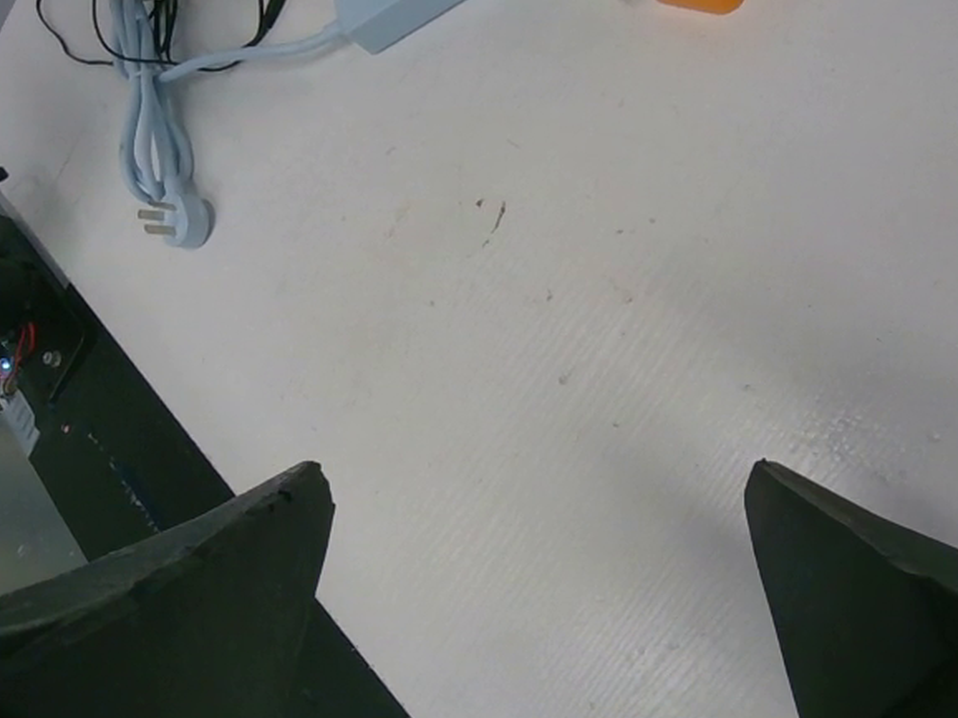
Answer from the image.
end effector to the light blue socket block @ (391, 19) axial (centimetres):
35
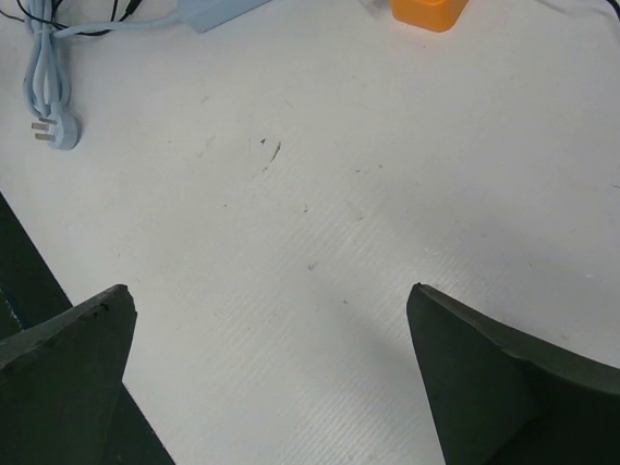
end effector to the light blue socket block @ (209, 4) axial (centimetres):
32
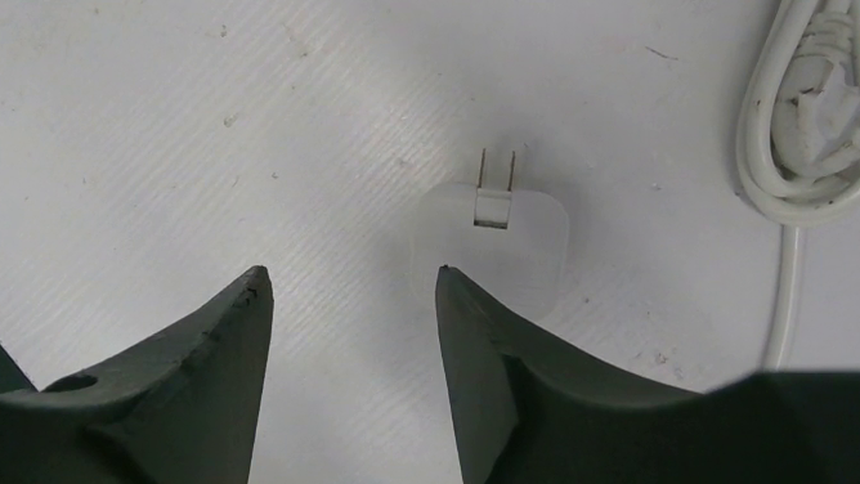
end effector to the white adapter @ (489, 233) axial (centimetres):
6
